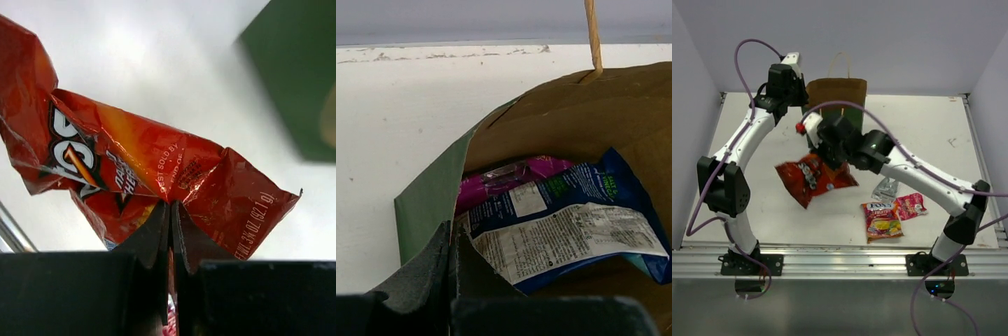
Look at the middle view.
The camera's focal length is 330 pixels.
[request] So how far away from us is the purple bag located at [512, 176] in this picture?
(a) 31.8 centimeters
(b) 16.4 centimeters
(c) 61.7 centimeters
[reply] a
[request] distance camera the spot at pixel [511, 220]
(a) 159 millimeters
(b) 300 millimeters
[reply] b
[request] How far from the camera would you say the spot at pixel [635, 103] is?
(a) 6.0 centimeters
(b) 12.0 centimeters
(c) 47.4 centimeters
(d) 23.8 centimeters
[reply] d
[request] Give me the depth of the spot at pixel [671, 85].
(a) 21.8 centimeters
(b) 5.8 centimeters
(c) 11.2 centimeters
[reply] a
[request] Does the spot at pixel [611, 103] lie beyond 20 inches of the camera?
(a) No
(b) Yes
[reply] a
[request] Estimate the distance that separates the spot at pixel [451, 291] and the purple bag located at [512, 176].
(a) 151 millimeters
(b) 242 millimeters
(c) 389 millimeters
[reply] b
